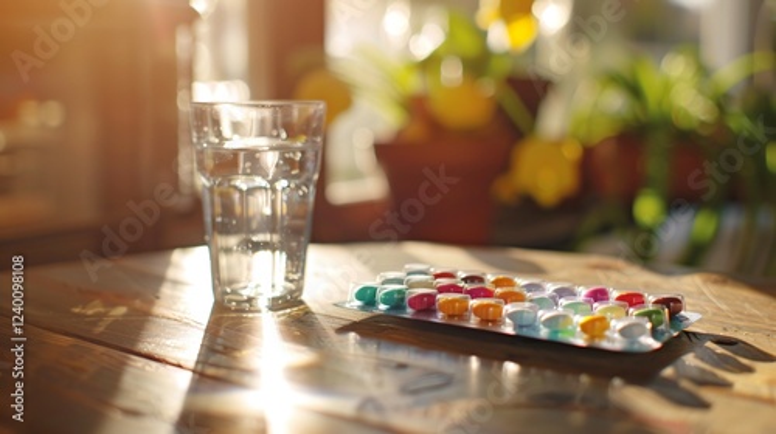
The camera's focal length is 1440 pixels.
(1) The blister pack of pills seen at (525, 307) — depth?
Solution: Approximately 0.75 m.
(2) Which has more distance from the camera: the glass rim or the yellow flower seen at (542, 171)?
Solution: I'd go with the yellow flower.
(3) how far is it the glass of water seen at (258, 196) to the glass rim seen at (261, 103)
Solution: The distance is about 0.05 m.
(4) Estimate how far from the lens the terracotta flower pot seen at (441, 189) is.
Solution: That's 1.34 m.
(5) Camera distance of the glass of water seen at (258, 196)?
Solution: It's 0.82 m away.
(6) Depth estimate for the surface at (390, 81), please.
Solution: The camera is 1.40 m from the surface at (390, 81).
(7) How far does the camera sit from the surface at (412, 135)?
Solution: Somewhere near 1.33 m.
(8) Check: the potted plant seen at (446, 130) nearer than 3 m to camera? Yes or no?
Solution: Yes.
